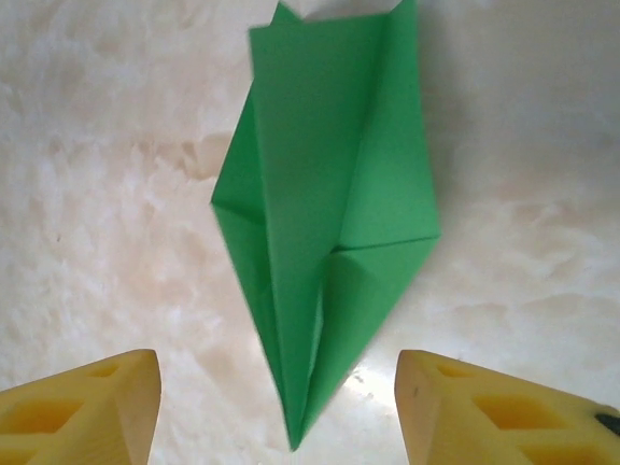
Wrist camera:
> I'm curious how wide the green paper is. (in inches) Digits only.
3.3
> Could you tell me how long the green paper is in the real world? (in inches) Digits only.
5.8
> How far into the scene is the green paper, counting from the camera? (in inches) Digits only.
6.8
